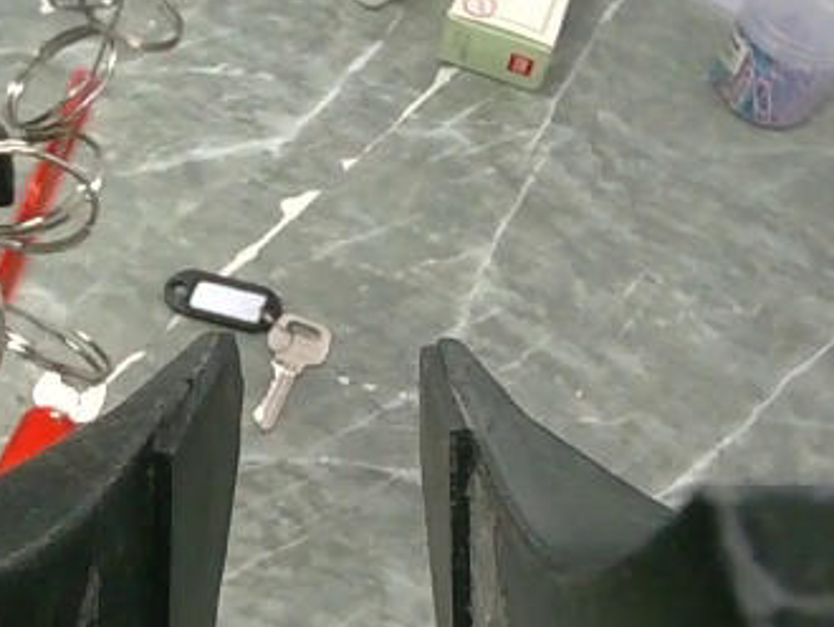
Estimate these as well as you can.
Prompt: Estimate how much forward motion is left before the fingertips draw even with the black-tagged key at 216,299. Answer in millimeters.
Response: 159 millimeters in the pointing direction.

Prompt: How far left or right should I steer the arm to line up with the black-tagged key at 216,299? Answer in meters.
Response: For the black-tagged key at 216,299: 0.060 meters left.

